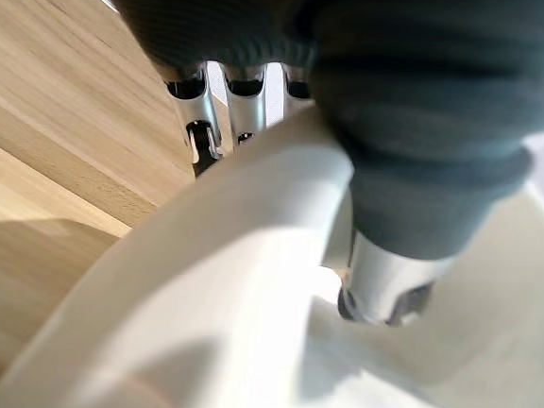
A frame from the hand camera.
The range from the camera to the point at (454, 313) is 13.8 centimetres.
The distance from the camera to the point at (12, 247) is 10.1 centimetres.
For the point at (213, 153) versus the point at (215, 267), the deeper object is the point at (213, 153).
The distance between the lens and the point at (124, 111) is 13.3 centimetres.
From the lens, the point at (339, 339) is about 12.3 centimetres away.
The picture puts the point at (82, 123) at a depth of 12.6 centimetres.
